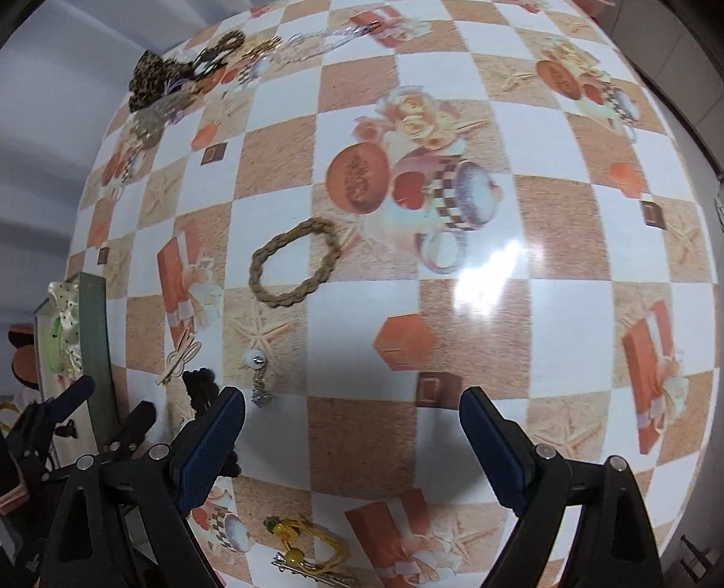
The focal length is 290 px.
Seen from the camera, pixel column 190, row 208 lies at a depth of 20 centimeters.
From the lens, pixel column 502, row 253 is about 15 centimeters away.
Pixel column 118, row 259 is farther from the camera than pixel column 398, row 301 by 6 centimeters.
